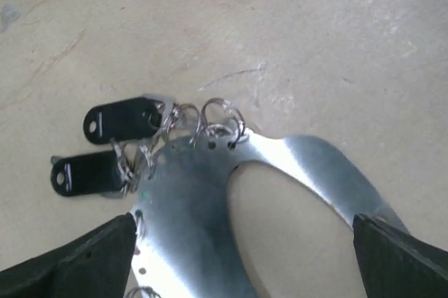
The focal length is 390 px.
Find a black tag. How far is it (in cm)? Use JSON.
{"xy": [126, 120], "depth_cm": 21.0}
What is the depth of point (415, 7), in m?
0.177
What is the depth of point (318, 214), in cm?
17.7
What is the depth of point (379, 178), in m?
0.172
